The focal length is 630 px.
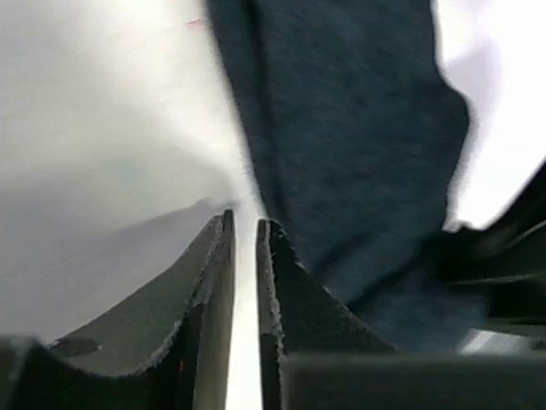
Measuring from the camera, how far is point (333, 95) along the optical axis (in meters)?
0.174

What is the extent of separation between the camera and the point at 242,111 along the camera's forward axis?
157 mm

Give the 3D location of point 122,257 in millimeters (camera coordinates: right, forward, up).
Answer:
(-34, 145, -12)

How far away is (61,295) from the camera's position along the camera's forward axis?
135 mm

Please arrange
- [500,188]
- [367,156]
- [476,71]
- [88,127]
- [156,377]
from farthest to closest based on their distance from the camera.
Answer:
[500,188], [476,71], [367,156], [88,127], [156,377]

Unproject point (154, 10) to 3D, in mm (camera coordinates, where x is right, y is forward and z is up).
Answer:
(-26, 134, 42)

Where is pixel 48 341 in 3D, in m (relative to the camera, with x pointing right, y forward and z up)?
(-0.048, 0.136, -0.029)

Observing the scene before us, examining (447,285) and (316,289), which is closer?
(316,289)

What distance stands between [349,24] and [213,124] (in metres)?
0.050

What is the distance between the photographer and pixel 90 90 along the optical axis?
0.419ft

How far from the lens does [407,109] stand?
0.660 ft

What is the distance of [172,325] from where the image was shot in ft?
0.282

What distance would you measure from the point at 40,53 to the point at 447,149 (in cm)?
14.9

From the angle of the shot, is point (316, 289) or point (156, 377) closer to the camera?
point (156, 377)

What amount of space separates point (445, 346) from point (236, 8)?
0.125m

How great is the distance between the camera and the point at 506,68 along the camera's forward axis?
0.272m

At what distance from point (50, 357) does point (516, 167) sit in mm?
299

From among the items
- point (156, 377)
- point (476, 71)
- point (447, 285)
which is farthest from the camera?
point (476, 71)

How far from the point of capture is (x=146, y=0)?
0.132 metres

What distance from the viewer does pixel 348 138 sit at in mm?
182

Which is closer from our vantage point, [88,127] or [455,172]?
[88,127]

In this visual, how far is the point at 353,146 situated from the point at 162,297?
10.1 centimetres

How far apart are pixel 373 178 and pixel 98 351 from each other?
0.133 m
